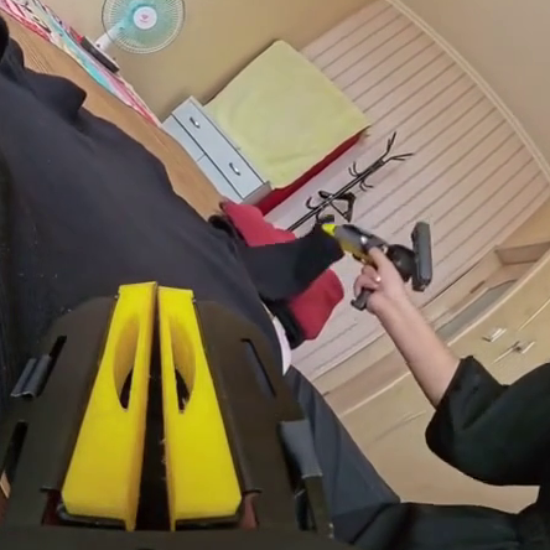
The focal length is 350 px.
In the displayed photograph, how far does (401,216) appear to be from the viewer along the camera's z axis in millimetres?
3528

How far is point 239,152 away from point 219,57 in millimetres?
943

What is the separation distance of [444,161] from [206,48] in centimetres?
259.4

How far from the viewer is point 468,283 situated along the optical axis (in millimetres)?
3495

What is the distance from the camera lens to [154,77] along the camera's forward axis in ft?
8.36

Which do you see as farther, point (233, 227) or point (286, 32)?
point (286, 32)

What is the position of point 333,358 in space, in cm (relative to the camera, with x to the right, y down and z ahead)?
(63.6, 84.7, 363.3)

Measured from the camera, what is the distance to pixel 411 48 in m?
3.52

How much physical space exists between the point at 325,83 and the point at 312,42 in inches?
34.32

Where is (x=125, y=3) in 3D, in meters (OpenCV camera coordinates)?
(-0.693, -1.539, 1.487)

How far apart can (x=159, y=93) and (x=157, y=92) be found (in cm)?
2.4

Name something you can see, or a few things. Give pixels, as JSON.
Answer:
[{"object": "black shirt", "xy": [82, 211]}]

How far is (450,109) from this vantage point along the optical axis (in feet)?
11.57

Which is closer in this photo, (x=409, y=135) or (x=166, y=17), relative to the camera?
(x=166, y=17)

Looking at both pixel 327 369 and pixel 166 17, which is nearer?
pixel 166 17

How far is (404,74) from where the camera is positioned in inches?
138.99

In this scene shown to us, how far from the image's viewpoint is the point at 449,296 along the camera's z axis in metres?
3.49

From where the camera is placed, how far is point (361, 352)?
3582 mm
